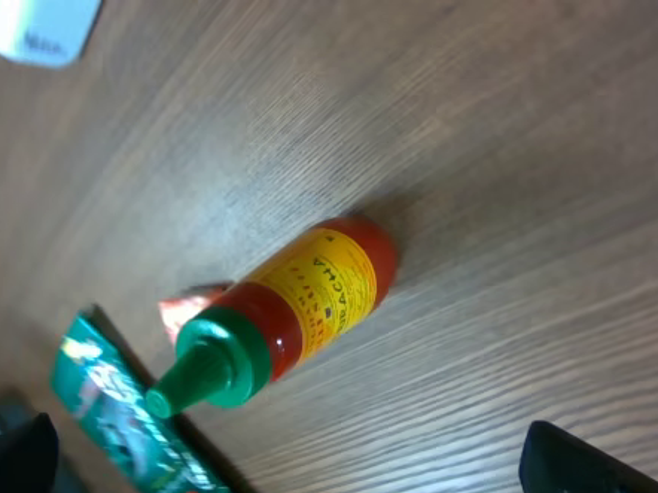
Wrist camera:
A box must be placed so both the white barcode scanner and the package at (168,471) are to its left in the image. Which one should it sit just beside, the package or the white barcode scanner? the package
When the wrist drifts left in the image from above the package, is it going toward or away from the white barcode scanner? toward
